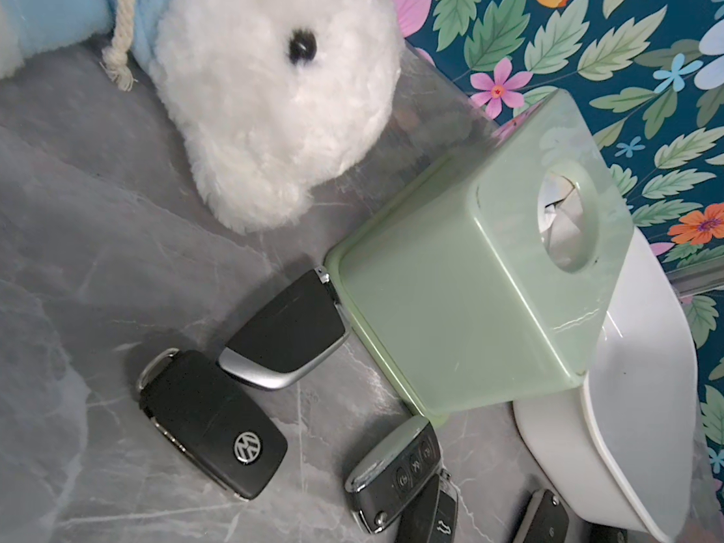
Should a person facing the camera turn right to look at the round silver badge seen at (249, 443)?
Yes.
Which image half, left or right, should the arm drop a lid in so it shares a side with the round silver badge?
Left.
